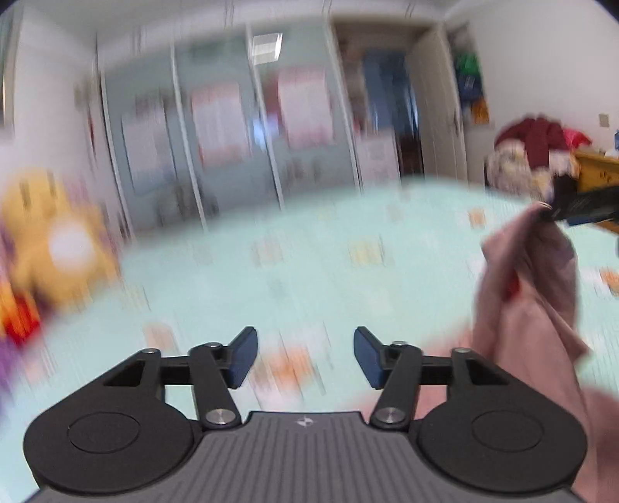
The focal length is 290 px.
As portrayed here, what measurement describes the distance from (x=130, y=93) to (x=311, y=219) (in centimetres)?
204.2

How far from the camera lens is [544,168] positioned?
1.11m

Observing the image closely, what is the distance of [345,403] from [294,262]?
51.7 centimetres

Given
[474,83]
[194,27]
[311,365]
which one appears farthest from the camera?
[474,83]

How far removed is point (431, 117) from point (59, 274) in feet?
11.11

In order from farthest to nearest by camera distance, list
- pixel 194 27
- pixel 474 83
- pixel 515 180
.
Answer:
pixel 474 83, pixel 194 27, pixel 515 180

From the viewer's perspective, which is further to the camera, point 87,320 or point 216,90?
point 216,90

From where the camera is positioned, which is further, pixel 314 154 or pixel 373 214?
pixel 314 154

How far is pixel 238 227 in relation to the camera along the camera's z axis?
133.2 cm

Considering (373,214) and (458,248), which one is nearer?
(458,248)

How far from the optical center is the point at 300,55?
1.95 metres

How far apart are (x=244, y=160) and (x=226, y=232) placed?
116.5cm

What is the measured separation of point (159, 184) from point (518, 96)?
3089 mm

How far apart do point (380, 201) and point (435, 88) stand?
2103mm

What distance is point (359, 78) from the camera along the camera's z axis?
7.981ft

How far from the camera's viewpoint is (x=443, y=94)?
2.25m

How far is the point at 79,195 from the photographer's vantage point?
1246mm

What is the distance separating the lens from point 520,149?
1.25 meters

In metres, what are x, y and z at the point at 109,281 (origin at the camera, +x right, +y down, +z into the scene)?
(-0.797, 0.076, 0.978)

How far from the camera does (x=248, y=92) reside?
2014 millimetres

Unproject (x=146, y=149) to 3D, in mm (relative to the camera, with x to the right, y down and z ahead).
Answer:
(-1322, -948, 2006)

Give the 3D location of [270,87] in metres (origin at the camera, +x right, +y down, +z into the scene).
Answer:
(-0.283, -1.432, 2.027)

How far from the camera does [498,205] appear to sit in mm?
947
